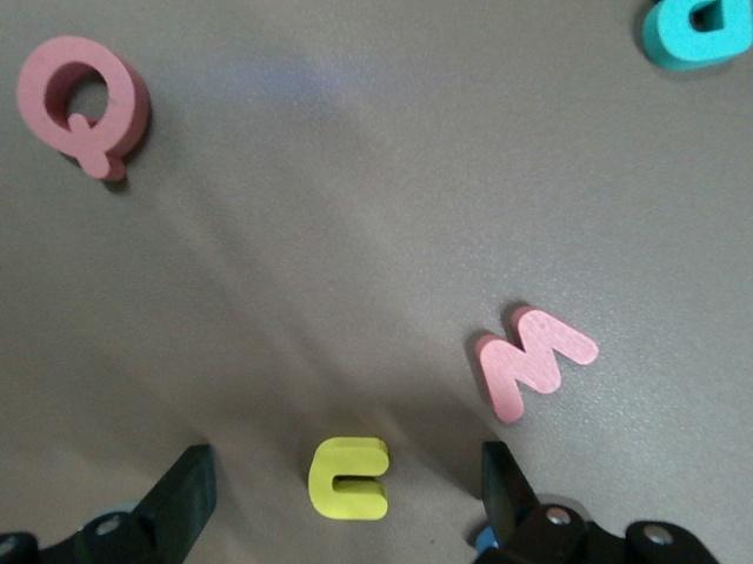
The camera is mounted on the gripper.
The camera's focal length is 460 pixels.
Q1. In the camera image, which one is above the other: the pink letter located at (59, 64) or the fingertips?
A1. the pink letter located at (59, 64)

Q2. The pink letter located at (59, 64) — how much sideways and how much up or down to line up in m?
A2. left 0.079; up 0.125

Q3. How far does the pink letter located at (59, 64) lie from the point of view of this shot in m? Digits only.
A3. 0.126

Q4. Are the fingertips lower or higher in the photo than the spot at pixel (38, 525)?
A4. higher

